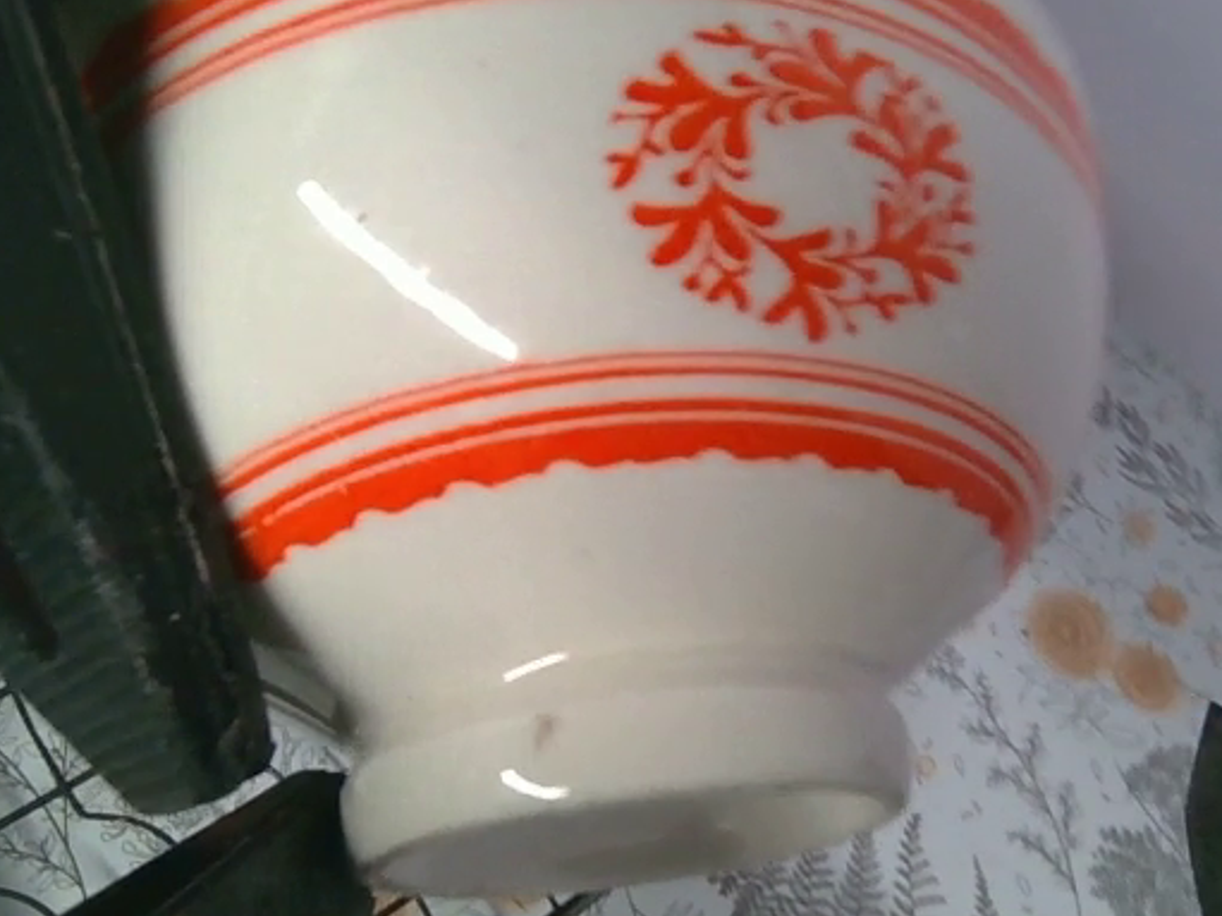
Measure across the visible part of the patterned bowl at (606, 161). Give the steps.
Actual size ≈ 7.5 cm
Edge pixels: (221, 460), (1096, 172)
Size in the image = √((1096 - 221)² + (460 - 172)²) = 921 px
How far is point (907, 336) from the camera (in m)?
0.08
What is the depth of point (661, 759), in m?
0.07
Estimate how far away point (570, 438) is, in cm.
6.9
